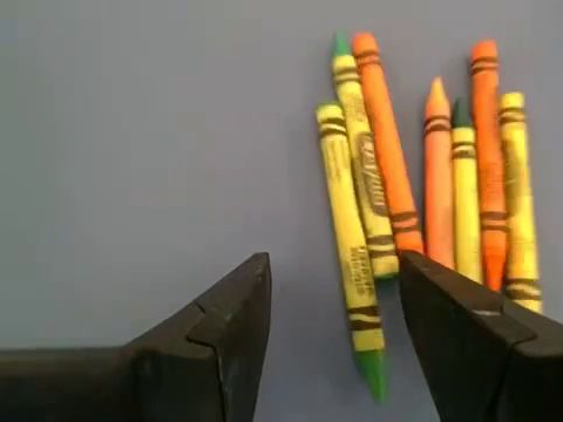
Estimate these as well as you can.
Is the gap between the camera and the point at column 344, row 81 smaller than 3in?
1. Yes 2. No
2
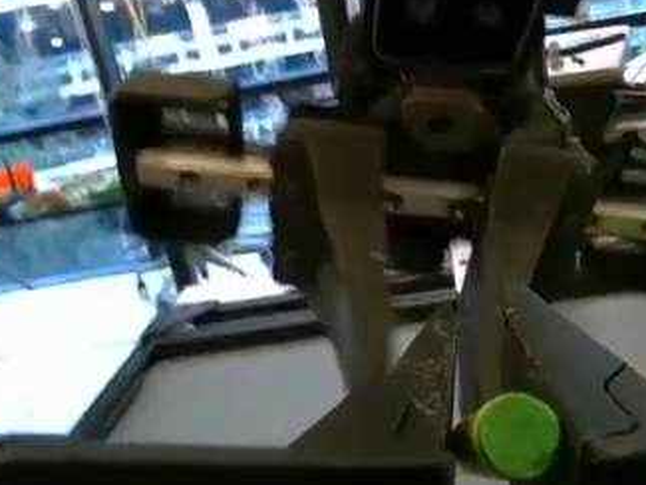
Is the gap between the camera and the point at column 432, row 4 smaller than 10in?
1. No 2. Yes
2
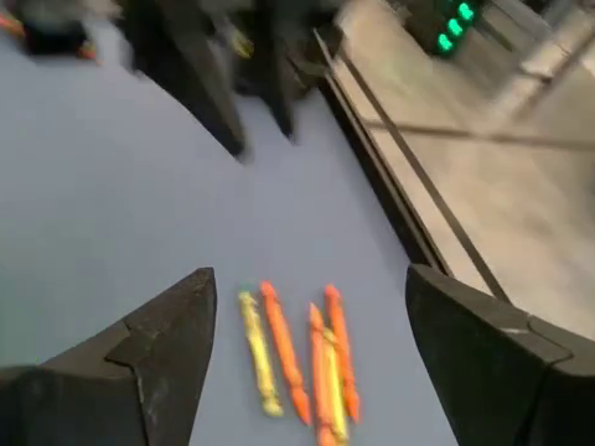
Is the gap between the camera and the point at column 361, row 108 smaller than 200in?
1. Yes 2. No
1
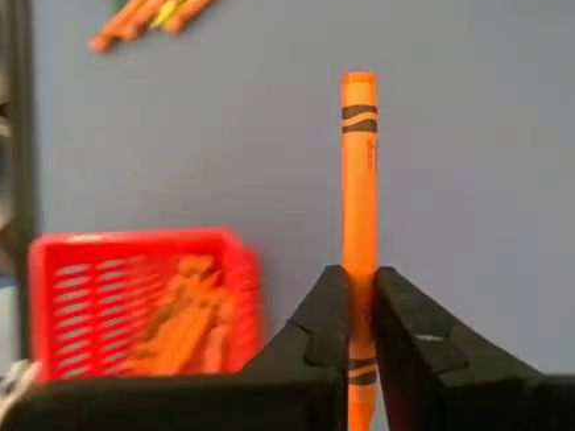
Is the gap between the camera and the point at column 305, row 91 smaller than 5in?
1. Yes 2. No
2
